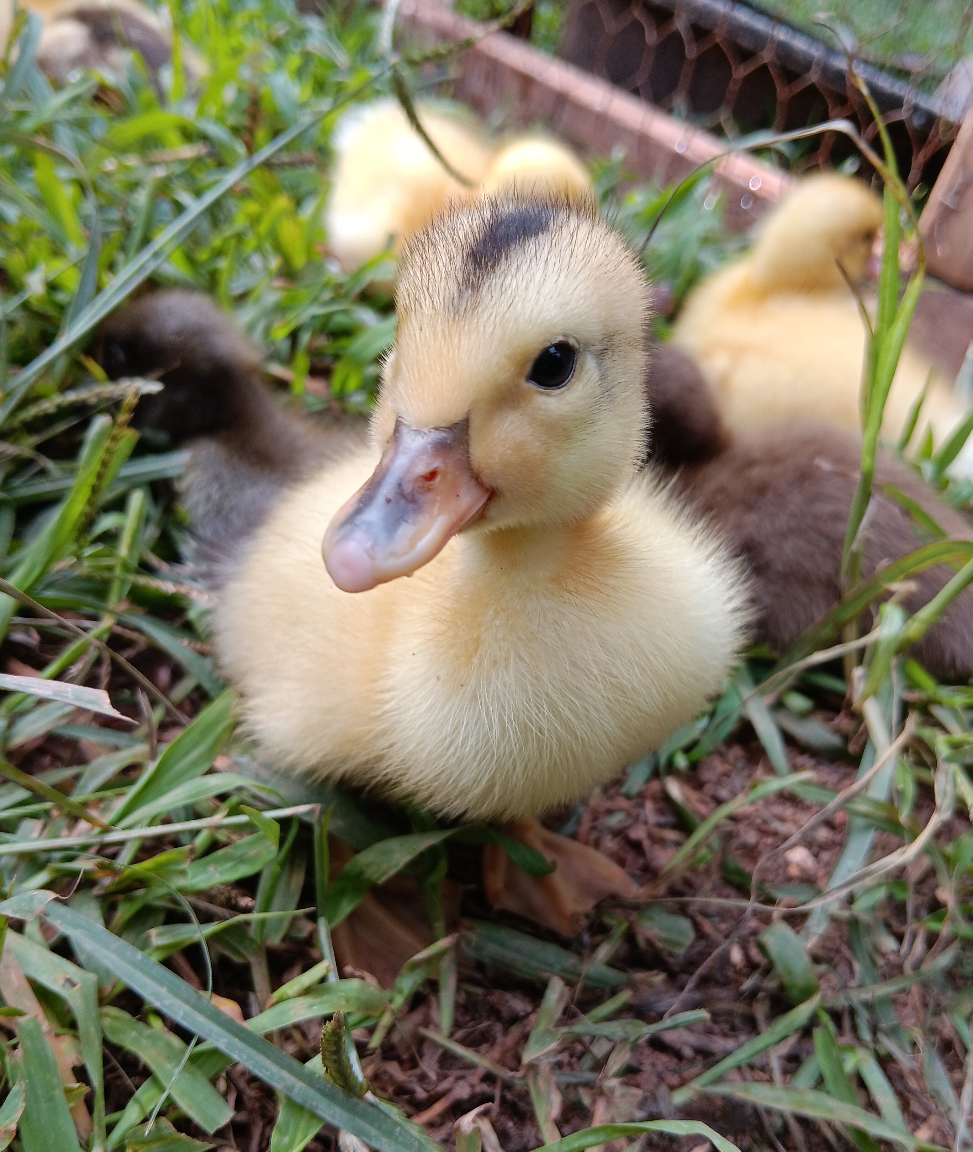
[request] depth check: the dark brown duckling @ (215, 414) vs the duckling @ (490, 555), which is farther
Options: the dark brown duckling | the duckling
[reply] the dark brown duckling
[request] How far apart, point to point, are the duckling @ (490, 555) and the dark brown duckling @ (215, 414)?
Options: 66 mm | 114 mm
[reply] 114 mm
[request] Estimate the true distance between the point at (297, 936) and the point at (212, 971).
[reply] 15 mm
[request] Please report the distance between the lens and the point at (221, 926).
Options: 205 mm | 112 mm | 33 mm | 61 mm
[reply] 205 mm
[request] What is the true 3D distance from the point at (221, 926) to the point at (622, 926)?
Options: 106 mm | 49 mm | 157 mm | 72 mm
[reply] 72 mm
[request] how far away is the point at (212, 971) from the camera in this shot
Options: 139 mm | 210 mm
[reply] 210 mm
